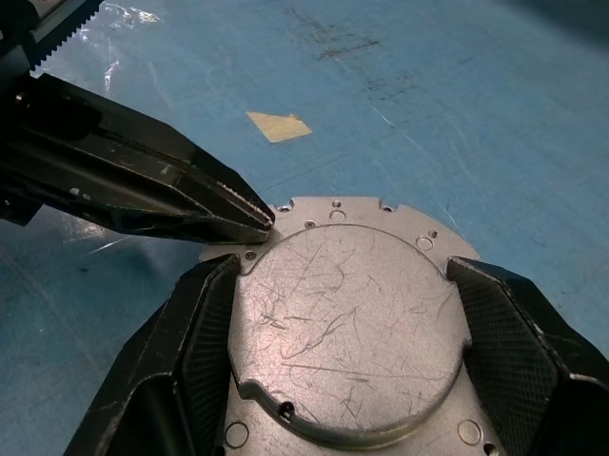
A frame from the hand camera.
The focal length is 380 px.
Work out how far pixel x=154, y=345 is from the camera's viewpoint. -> 6.5 centimeters
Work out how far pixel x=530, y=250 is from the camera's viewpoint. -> 16.9 centimeters
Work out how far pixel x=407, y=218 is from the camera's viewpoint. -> 11.5 centimeters
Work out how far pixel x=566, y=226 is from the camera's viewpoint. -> 18.0 centimeters
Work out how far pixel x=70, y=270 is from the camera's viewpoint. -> 14.4 centimeters
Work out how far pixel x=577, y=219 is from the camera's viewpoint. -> 18.3 centimeters
